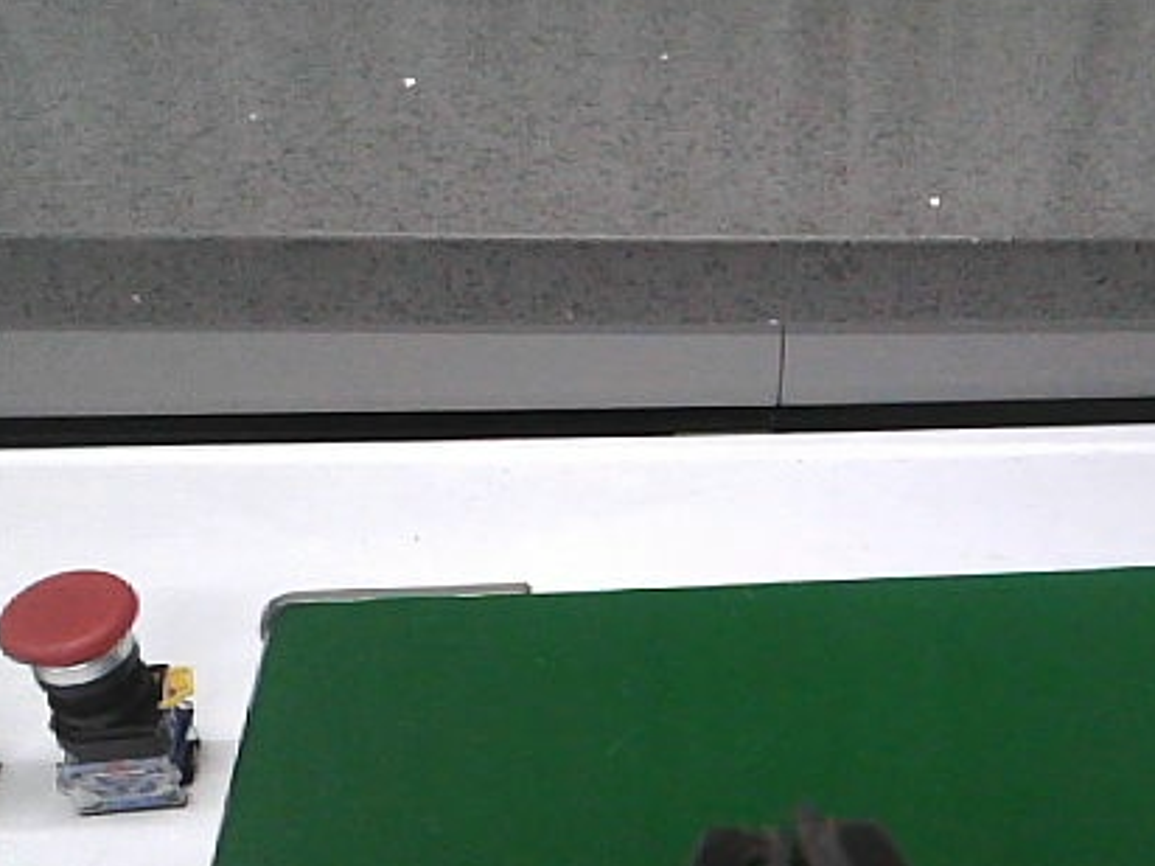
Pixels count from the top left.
<question>Not the length, the width: how wide is the red button at 71,617?</question>
<answer>1.5 inches</answer>
